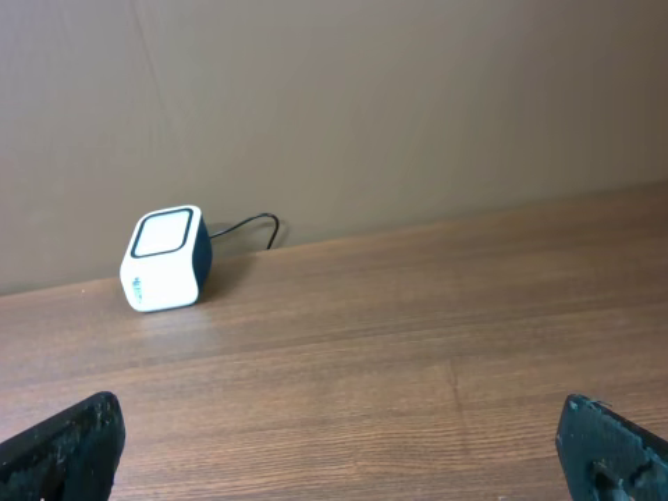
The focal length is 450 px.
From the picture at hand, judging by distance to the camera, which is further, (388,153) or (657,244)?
(388,153)

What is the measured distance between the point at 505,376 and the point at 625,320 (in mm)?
123

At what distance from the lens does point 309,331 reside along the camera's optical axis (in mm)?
448

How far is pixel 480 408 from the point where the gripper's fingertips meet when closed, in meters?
0.26

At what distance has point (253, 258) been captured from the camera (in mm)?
634

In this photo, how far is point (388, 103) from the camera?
0.57 metres

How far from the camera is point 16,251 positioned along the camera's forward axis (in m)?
0.68

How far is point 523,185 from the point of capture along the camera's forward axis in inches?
24.09

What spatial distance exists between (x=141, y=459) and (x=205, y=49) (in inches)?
17.79

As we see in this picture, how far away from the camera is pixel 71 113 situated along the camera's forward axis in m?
0.59

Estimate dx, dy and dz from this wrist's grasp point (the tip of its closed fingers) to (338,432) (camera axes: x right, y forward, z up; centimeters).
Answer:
(0.2, 23.4, -9.8)

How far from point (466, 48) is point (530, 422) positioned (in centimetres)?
43.1

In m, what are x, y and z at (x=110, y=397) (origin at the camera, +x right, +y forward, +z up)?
(-0.045, 0.092, -0.030)

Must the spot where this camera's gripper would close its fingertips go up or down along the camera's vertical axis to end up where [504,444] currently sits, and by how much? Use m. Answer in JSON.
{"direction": "down", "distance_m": 0.092}

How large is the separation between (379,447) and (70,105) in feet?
1.84

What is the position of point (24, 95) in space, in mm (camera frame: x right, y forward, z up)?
(-395, 577, 199)

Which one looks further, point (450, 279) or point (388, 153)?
point (388, 153)

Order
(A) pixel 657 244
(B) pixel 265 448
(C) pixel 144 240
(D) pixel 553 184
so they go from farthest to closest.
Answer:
(D) pixel 553 184 > (C) pixel 144 240 > (A) pixel 657 244 > (B) pixel 265 448

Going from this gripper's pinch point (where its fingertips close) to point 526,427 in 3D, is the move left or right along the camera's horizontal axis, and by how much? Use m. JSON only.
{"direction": "right", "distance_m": 0.128}

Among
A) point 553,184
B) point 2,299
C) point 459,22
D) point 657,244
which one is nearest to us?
point 657,244

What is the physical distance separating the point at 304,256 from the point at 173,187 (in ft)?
0.68

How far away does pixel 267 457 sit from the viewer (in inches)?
12.62

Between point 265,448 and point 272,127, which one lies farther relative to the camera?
point 272,127

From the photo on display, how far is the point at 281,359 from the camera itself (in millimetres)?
418

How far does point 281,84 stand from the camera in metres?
0.56

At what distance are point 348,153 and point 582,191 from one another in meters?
0.33

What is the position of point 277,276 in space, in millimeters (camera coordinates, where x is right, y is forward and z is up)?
(-71, 572, -32)
